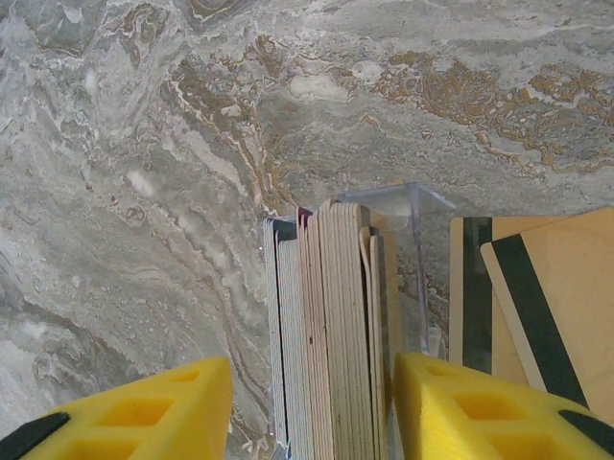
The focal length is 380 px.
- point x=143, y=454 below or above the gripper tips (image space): Below.
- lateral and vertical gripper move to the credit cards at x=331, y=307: Right: 0.4cm, then up: 1.8cm.
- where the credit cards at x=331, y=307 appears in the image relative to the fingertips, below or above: Above.
